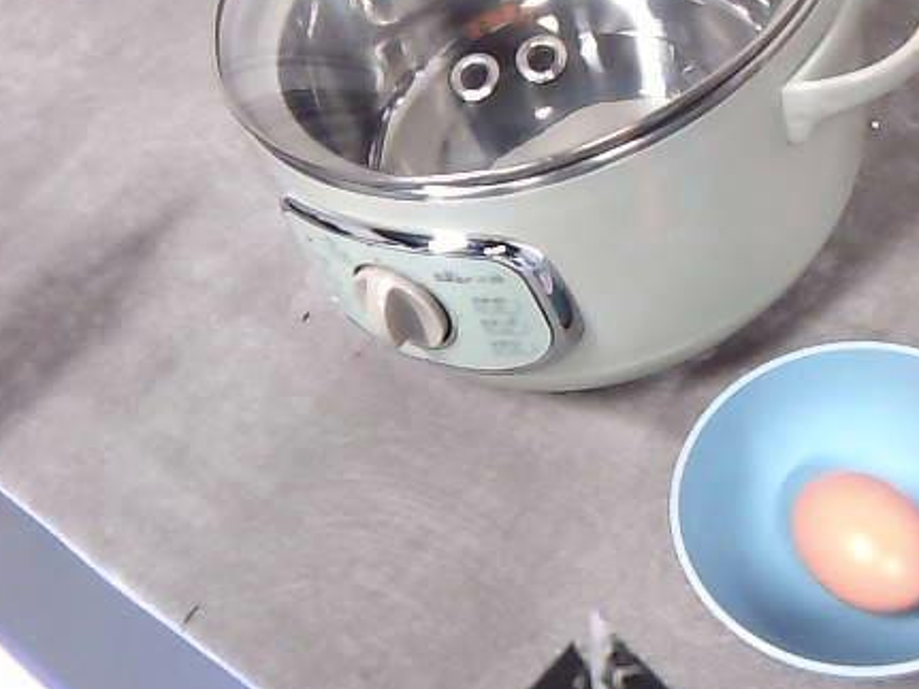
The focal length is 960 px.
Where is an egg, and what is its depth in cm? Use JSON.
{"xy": [864, 536], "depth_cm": 32.6}
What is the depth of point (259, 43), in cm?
38.2
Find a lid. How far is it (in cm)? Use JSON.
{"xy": [391, 82], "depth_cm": 44.2}
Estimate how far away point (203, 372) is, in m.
0.481
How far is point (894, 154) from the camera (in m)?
0.447
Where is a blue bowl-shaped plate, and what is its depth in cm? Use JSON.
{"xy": [892, 412], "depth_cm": 35.2}
